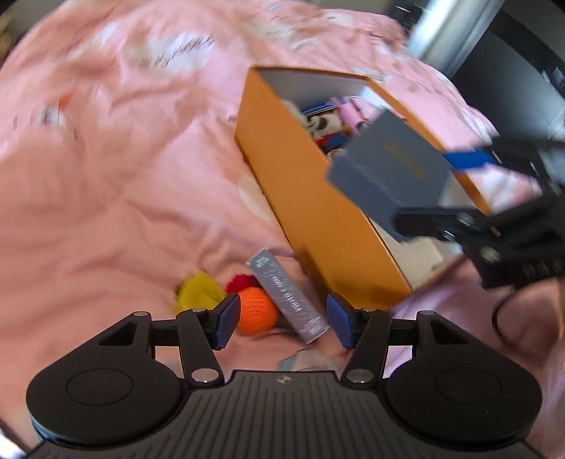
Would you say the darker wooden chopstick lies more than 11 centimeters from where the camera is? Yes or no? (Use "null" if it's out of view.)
null
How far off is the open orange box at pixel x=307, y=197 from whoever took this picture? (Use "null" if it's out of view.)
Around 23.1 centimeters
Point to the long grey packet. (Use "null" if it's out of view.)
x=286, y=295
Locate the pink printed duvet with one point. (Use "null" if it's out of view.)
x=123, y=159
